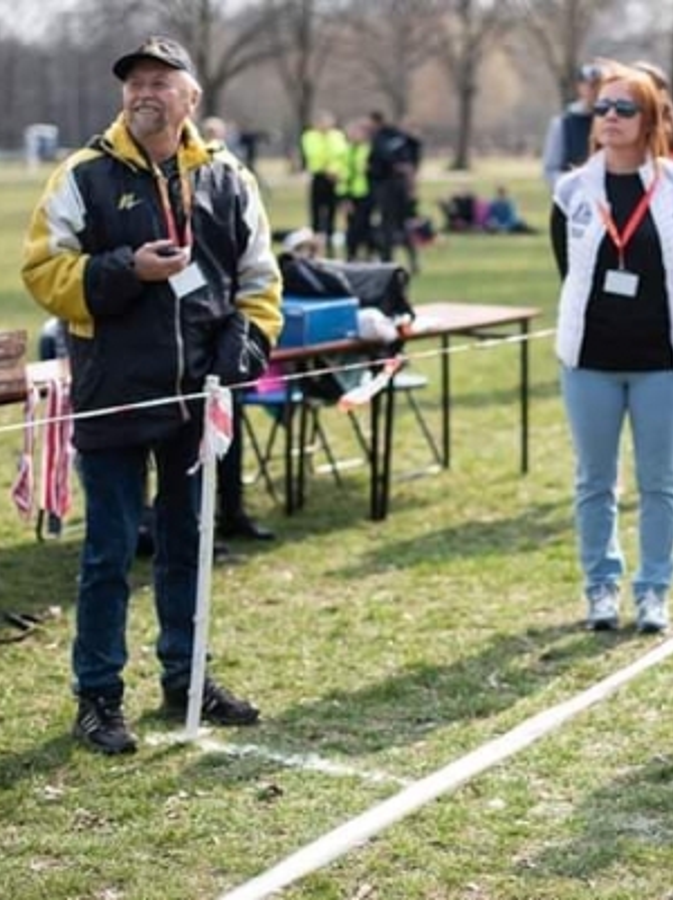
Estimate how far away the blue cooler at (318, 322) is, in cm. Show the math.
Opposite edges: (283, 322), (357, 323)
Actual size ~ 34.5 cm
Apparent size = sqrt((357 - 283)**2 + (323 - 322)**2) = 74 px
Focal length ~ 1690 px
Depth = focal length * actual size / apparent size = 1690 * 34.5 / 74 = 787.9 cm
